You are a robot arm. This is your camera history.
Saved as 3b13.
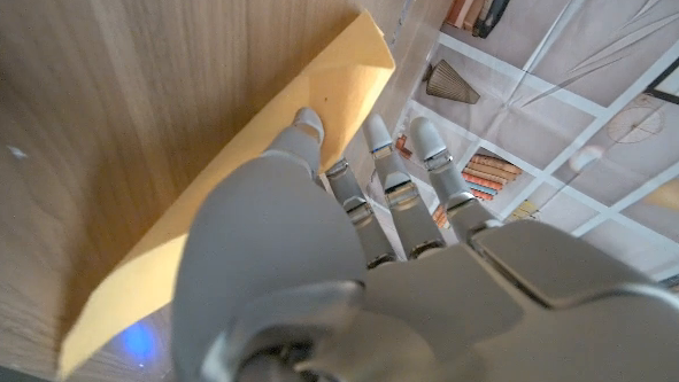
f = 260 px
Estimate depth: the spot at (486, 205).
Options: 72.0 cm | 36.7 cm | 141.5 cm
72.0 cm
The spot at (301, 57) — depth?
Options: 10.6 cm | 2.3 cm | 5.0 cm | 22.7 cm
22.7 cm
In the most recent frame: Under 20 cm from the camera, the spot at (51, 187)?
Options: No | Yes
Yes
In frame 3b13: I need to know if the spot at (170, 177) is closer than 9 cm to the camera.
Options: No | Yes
No
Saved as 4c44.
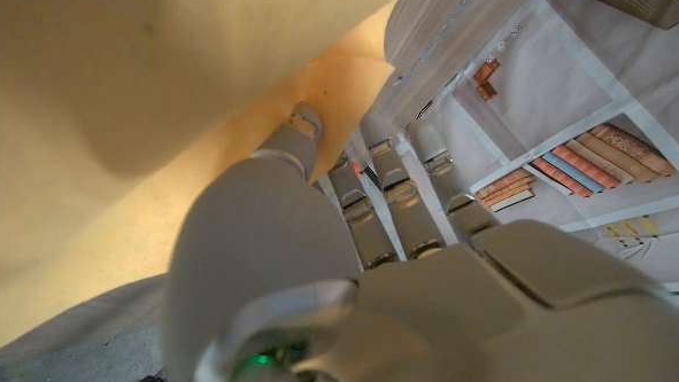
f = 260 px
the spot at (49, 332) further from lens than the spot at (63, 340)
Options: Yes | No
No
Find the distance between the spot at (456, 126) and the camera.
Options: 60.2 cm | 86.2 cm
60.2 cm
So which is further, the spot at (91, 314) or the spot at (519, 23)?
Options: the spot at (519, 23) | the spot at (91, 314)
the spot at (519, 23)
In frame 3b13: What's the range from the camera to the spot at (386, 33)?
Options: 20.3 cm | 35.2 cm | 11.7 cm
35.2 cm
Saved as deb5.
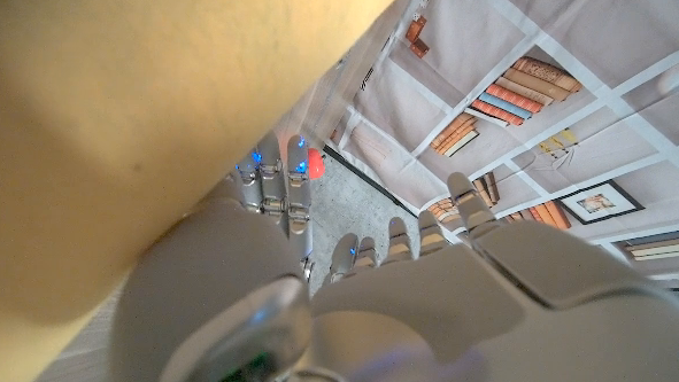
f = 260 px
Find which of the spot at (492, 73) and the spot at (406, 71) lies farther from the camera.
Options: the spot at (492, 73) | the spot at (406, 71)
the spot at (406, 71)
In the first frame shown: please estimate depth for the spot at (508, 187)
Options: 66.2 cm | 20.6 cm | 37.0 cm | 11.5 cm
66.2 cm
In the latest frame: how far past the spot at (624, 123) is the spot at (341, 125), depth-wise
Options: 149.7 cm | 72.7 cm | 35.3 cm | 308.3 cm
35.3 cm
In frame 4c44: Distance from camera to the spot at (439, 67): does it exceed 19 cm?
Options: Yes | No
Yes
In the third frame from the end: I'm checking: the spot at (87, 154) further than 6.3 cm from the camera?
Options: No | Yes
Yes
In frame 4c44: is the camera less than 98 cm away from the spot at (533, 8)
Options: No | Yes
Yes
